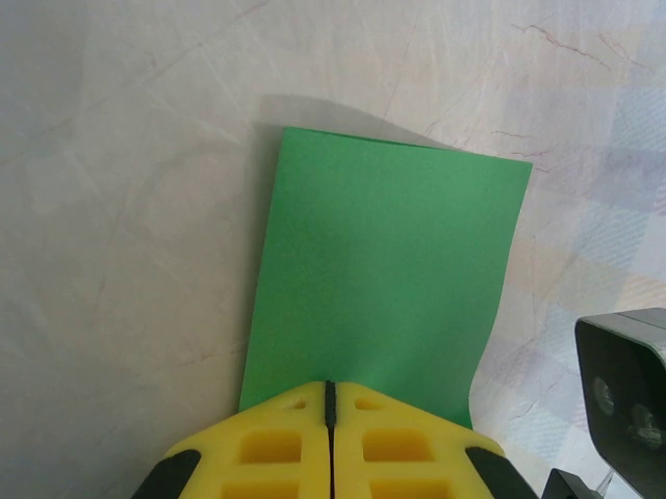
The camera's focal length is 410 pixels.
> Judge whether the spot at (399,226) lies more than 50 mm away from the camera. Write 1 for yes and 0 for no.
1
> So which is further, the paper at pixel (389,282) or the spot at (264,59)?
the paper at pixel (389,282)
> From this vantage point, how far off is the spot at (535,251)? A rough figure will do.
151 mm
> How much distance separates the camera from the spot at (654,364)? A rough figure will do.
98 mm
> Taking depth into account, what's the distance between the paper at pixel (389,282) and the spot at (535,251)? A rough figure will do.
84 mm
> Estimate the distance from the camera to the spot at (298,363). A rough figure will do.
84 mm
